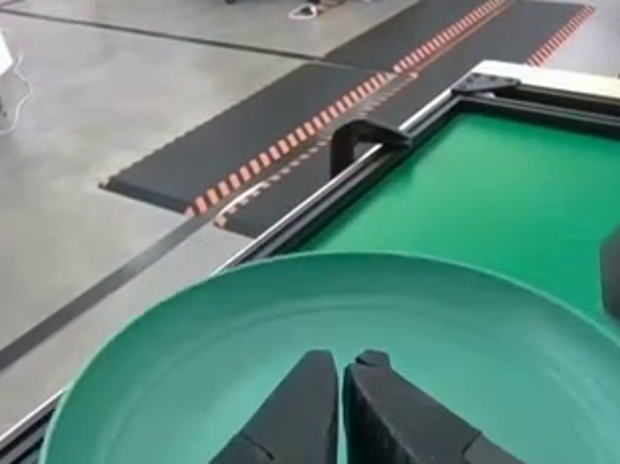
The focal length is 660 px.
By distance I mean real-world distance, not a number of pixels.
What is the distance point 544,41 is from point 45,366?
8.895 feet

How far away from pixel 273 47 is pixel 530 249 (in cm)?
317.2

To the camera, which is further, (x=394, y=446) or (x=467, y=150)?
(x=467, y=150)

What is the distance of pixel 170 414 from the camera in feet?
1.230

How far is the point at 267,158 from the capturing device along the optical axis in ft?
8.158

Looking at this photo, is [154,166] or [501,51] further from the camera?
[501,51]

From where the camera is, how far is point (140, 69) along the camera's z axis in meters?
3.434

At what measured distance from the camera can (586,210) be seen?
1.841ft

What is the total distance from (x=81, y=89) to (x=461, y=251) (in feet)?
10.199

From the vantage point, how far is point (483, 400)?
381 millimetres

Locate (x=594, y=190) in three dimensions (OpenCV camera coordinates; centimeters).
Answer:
(24.9, -3.6, 58.8)

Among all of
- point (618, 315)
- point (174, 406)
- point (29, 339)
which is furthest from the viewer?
point (29, 339)

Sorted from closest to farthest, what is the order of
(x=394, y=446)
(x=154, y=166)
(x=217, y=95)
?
(x=394, y=446)
(x=154, y=166)
(x=217, y=95)

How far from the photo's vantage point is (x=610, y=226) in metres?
0.541

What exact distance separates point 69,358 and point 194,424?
1.440m

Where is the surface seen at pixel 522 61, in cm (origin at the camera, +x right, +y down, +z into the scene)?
(94.5, -76.1, 301.6)

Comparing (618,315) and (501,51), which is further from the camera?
(501,51)

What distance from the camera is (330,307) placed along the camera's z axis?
447 millimetres

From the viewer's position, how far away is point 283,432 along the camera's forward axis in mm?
74

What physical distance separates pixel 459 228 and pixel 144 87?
9.564 ft

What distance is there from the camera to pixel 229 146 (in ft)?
8.514

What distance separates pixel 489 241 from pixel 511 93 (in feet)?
0.952

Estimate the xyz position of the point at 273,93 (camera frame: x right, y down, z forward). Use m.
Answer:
(-0.170, -0.623, 2.993)
